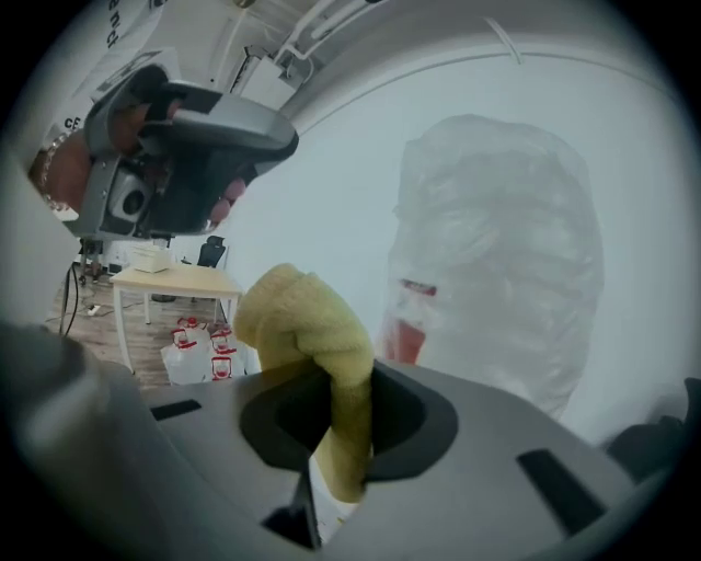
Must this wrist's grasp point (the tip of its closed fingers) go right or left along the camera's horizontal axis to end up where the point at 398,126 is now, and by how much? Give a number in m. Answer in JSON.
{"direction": "right", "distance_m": 0.167}

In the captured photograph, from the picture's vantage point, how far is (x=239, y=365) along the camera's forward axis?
0.85 m

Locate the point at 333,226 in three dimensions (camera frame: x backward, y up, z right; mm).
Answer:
(-601, 195, -74)

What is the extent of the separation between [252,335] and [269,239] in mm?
1099

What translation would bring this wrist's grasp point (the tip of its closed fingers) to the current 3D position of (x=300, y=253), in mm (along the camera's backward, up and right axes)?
(-626, 166, -233)

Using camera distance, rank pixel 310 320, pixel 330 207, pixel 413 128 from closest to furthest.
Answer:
pixel 310 320
pixel 413 128
pixel 330 207

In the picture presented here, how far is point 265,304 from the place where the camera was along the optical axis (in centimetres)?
8.8

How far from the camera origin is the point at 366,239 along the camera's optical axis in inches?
19.36

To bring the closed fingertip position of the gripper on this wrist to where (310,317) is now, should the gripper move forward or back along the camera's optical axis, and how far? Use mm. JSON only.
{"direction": "back", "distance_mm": 21}

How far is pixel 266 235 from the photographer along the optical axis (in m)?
1.08

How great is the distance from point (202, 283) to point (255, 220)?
0.71 meters

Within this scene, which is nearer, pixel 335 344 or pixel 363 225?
pixel 335 344

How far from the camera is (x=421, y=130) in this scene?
399 mm

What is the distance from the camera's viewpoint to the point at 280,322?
86 millimetres

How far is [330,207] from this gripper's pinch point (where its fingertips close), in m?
0.63

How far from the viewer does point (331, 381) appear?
8.8 centimetres

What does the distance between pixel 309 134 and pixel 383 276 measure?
1.18 m

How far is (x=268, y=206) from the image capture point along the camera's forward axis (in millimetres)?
1158

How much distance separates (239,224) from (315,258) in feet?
6.42

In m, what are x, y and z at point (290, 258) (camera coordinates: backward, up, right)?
(-0.788, 0.100, -0.310)

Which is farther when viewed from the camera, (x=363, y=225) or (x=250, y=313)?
(x=363, y=225)

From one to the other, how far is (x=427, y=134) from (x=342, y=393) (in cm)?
63.3

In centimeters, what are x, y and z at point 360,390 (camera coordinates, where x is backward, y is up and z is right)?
(-8.8, -6.8, 0.5)

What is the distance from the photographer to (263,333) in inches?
3.40

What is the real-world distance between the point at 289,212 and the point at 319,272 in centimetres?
49.9

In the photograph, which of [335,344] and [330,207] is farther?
[330,207]

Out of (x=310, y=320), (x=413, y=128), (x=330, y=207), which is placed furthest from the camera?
(x=330, y=207)
